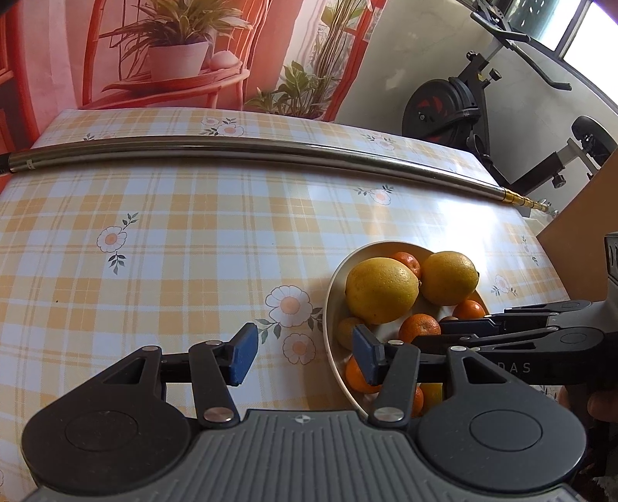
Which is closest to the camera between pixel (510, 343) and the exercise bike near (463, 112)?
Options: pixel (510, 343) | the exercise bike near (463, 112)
pixel (510, 343)
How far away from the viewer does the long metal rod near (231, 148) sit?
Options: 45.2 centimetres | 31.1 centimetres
31.1 centimetres
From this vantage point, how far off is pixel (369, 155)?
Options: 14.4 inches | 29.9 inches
14.4 inches
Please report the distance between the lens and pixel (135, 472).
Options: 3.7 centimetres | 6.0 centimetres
3.7 centimetres
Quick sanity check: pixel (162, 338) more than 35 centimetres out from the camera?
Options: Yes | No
No
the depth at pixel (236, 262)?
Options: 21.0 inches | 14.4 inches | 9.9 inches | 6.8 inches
9.9 inches
